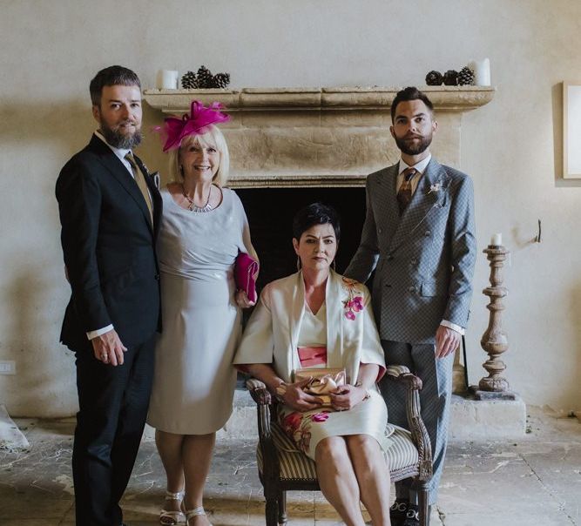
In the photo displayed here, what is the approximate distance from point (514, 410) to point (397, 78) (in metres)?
1.80

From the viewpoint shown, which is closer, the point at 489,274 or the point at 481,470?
the point at 481,470

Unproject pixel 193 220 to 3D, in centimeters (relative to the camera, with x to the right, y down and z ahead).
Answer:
(-33, -15, 238)

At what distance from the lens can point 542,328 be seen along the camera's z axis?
373 cm

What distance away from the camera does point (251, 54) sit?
3.61 metres

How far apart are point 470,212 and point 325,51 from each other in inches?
62.5

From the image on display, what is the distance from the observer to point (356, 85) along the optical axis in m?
3.59

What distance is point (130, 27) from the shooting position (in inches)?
142

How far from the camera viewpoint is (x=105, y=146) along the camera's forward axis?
88.5 inches

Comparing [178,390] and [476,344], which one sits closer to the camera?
[178,390]

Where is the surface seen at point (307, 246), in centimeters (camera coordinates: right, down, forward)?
(6, -6, 241)

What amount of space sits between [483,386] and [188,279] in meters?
1.87

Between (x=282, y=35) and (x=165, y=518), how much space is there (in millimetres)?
2412

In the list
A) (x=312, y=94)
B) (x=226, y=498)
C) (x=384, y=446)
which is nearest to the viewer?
(x=384, y=446)

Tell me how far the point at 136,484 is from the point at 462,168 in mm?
2253

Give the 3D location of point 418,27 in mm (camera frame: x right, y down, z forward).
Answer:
(664, -1221, 3576)

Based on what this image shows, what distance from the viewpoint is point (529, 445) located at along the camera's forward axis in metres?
3.34

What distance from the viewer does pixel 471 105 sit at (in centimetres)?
346

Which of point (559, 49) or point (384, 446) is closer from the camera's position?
point (384, 446)

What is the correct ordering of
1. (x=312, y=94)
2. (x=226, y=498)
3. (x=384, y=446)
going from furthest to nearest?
(x=312, y=94) > (x=226, y=498) > (x=384, y=446)

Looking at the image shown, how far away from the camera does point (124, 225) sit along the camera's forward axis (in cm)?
221

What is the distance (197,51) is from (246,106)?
0.43 meters

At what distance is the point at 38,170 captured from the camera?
12.1ft
